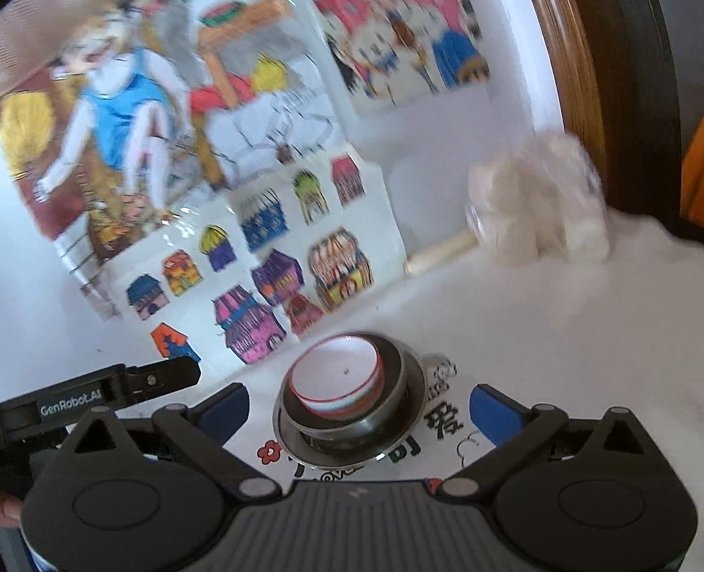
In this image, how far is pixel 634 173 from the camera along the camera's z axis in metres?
0.478

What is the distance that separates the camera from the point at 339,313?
1.531 feet

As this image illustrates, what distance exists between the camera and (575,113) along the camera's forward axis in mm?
412

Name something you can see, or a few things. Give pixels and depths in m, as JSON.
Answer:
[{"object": "printed mat", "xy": [565, 348], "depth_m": 0.298}]

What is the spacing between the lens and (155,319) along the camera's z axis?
0.365 meters

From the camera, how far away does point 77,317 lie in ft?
1.041

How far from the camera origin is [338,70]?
1.150 feet

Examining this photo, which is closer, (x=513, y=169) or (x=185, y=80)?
(x=185, y=80)

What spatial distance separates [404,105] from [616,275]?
34.5cm

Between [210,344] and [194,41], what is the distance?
0.362 metres

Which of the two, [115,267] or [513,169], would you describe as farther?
[513,169]

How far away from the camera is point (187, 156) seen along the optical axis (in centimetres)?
32.0

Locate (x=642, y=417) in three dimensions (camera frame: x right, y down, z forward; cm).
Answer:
(25.0, 11.0, 20.1)

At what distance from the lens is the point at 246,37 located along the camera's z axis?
0.292 meters

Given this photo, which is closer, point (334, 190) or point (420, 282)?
point (334, 190)

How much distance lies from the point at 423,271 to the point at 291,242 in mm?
189

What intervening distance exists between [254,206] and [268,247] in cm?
5.1

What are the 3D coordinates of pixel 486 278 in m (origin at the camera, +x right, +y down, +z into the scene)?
(0.175, -0.011, 0.425)
